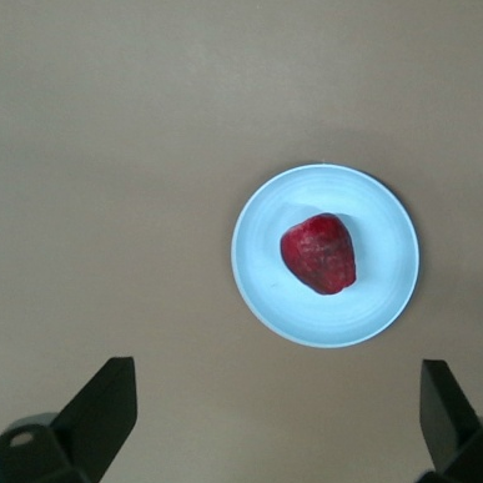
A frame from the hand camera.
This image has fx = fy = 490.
**Question:** Tell me which of the apple and the blue plate sits nearer to the lens.
**Answer:** apple

**Question:** Any idea how wide the apple is (cm)? Just the number.
**Answer:** 6.4

**Question:** What distance separates the apple @ x=320, y=252 from the blue plate @ x=267, y=300 (cm)? Just the number.
**Answer:** 11.2

